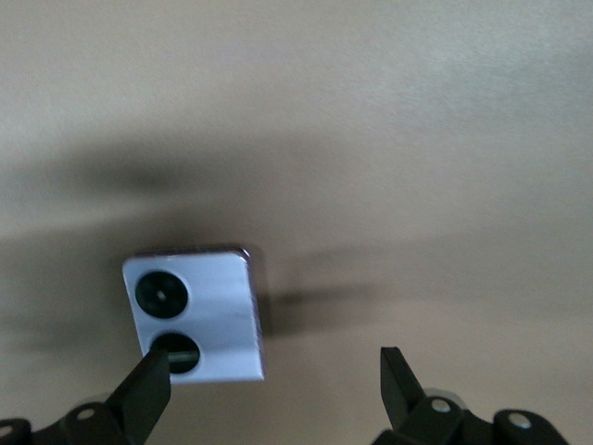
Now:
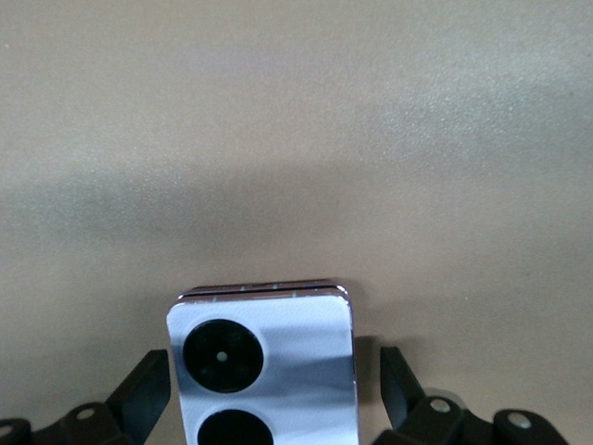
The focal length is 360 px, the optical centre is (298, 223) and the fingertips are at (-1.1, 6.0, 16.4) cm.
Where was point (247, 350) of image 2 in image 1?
[177, 291]
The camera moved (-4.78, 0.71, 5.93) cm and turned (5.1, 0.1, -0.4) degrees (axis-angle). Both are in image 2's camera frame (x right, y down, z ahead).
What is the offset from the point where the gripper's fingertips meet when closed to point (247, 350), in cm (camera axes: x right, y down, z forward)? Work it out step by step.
Match in image 1: (177, 291)
Lens distortion: small
Corrected for the turn = (177, 291) rotated by (-5.1, -0.1, 0.4) degrees = (173, 324)
Shift in x = 173 - 247 = -74 px
Pixels from centre = 173 - 298 = -125 px
Depth = (focal length * move right - pixels from centre * move ahead) / shift = (360 * (-4.78) - (-125) * 5.93) / (-74) = (-1720.8 - (-741.25)) / (-74) = -979.55 / (-74) = 13.2 cm
Right of the camera = (x - centre x) * depth / focal length = (247 - 298) * 13.2 / 360 = -1.9 cm
Down from the camera = (y - centre y) * depth / focal length = (350 - 223) * 13.2 / 360 = 4.7 cm
From the fingertips = (right, down, depth) - fingertips = (-1.9, 4.7, 13.2) - (-1.1, 6.0, 16.4) = (-0.8, -1.3, -3.2) cm
Between the fingers? maybe
